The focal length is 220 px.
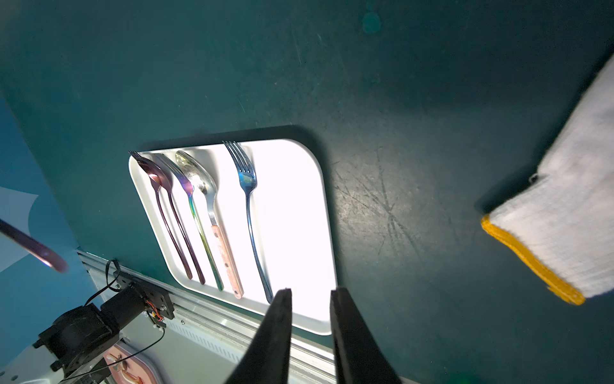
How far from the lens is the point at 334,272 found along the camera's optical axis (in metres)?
0.221

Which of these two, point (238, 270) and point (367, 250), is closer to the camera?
point (367, 250)

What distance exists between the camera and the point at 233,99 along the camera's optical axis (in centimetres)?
21.3

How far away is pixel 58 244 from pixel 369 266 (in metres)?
0.788

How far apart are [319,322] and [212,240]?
175 millimetres

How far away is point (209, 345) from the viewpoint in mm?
424

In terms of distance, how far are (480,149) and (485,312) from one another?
5.09 inches

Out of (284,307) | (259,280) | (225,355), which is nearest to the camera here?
(284,307)

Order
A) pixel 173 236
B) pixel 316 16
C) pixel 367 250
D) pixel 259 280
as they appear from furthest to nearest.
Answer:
1. pixel 173 236
2. pixel 259 280
3. pixel 367 250
4. pixel 316 16

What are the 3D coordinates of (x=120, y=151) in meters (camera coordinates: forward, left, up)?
(0.329, 0.284, 0.049)

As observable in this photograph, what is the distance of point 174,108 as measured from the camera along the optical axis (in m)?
0.251

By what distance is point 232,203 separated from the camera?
0.260 meters

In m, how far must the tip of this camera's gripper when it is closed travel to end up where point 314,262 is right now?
0.144

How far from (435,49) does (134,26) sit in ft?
0.984

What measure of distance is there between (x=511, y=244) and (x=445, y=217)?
0.040 m

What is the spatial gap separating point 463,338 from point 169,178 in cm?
37.3

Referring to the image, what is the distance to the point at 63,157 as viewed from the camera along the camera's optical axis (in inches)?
16.64

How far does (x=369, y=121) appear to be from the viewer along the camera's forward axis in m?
0.167

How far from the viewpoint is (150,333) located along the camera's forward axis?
54.3 centimetres

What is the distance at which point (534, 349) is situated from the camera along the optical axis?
0.171 meters

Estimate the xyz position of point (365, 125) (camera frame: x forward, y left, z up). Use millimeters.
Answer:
(169, -47, 44)

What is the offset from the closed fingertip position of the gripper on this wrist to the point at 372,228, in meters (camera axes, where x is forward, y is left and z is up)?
(0.101, -0.055, 0.015)

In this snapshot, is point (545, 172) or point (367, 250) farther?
point (367, 250)

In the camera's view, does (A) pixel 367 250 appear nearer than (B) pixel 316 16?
No

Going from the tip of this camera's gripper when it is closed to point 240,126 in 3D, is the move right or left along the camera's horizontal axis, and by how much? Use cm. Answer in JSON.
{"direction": "left", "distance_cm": 7.2}

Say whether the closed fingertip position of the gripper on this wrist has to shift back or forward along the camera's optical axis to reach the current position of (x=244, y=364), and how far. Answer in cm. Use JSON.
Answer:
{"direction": "back", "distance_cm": 3.6}

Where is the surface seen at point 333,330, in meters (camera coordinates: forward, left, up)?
(0.084, -0.011, -0.052)
